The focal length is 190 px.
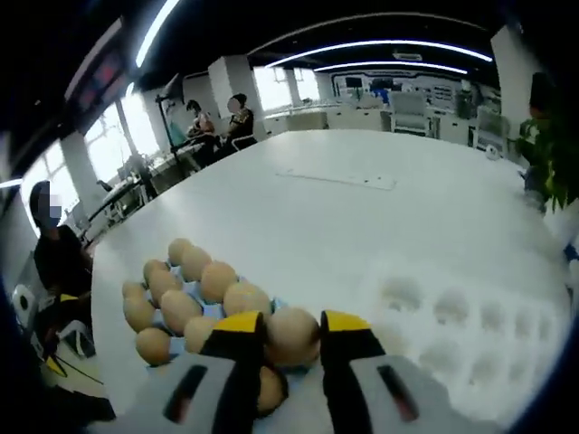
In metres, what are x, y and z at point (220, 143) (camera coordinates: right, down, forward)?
(-1.065, -1.194, 2.499)

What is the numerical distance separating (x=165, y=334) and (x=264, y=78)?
6.397 meters

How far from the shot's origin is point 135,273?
278 millimetres

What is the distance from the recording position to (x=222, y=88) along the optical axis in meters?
3.366

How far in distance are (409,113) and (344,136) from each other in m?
1.788

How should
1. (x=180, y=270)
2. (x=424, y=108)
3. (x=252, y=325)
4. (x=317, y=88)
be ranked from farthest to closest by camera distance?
(x=317, y=88)
(x=424, y=108)
(x=180, y=270)
(x=252, y=325)

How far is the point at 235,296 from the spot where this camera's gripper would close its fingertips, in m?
0.059

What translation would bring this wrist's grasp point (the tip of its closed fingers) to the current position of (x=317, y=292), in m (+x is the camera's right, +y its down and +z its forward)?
(0.016, 0.020, 0.069)

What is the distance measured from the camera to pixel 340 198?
34.5 cm

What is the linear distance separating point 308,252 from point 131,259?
40.6 centimetres

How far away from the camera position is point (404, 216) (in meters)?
0.267

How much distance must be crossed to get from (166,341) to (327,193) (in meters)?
0.352

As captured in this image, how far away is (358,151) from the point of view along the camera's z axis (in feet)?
1.809

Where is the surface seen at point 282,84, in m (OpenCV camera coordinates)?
(-0.317, -4.663, 5.118)

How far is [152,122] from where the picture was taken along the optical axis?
302.8cm

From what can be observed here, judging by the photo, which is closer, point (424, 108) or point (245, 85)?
point (424, 108)

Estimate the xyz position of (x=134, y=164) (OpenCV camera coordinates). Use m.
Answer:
(-0.707, -0.268, 0.602)

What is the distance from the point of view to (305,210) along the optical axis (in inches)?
13.13

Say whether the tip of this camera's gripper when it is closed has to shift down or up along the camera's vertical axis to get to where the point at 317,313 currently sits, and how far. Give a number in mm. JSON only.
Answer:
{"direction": "down", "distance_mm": 35}

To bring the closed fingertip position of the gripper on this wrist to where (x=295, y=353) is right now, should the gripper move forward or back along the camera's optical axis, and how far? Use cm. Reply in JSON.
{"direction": "back", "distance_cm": 3.8}

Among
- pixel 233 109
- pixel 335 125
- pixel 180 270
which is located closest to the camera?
pixel 180 270

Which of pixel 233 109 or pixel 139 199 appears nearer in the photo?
pixel 139 199

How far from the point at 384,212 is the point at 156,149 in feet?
15.721

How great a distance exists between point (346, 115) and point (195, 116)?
2.193 metres

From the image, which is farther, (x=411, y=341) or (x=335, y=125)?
(x=335, y=125)

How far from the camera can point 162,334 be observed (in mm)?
122

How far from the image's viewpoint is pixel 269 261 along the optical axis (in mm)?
250
